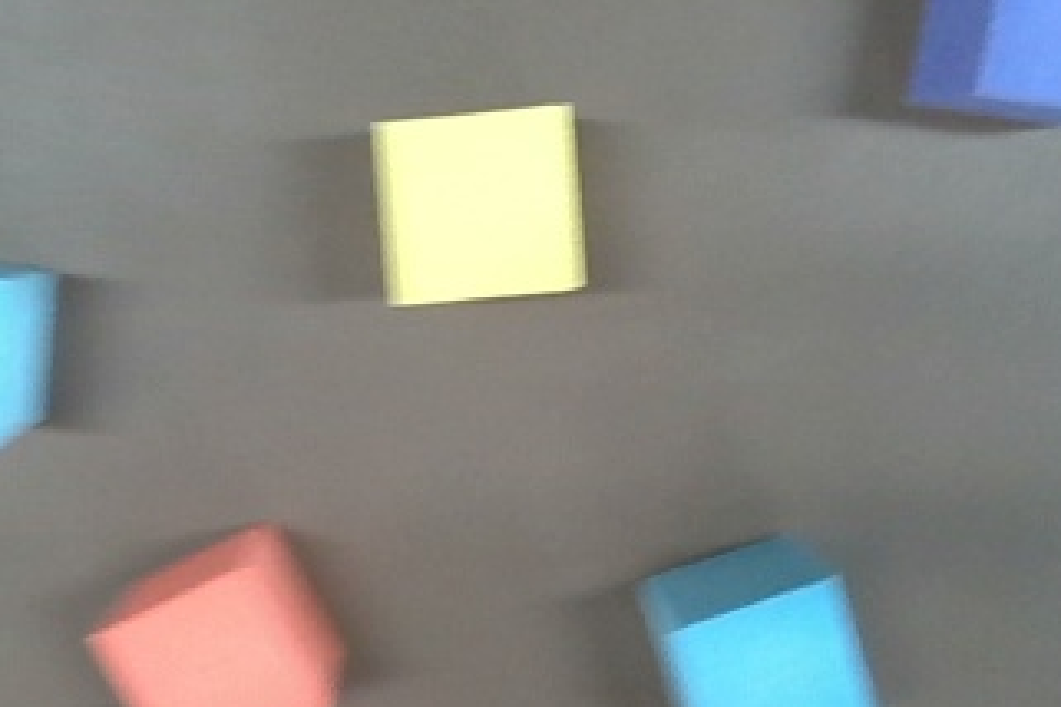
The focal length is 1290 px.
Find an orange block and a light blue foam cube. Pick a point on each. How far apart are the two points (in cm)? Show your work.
Orange block: at (219, 649), depth ≈ 45.8 cm
Light blue foam cube: at (748, 626), depth ≈ 45.5 cm
Difference across the image ≈ 18.8 cm
Depth difference = 45.8 − 45.5 = 0.3 cm
Total distance = √(difference across the image² + depth difference²) = √(18.8² + 0.3²) = 18.8 cm
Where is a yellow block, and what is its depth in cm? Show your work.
Position in the image: (477, 189)
Edge pixels: (383, 213), (580, 196)
Size in the image = √((580 − 383)² + (213 − 196)²) = 198 px
True size ≈ 6.5 cm
Distance = focal length × true size ÷ size in the image = 1290 × 6.5 ÷ 198 = 42.3 cm
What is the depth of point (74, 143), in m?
0.481
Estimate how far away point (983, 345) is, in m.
0.492
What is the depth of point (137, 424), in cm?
50.3
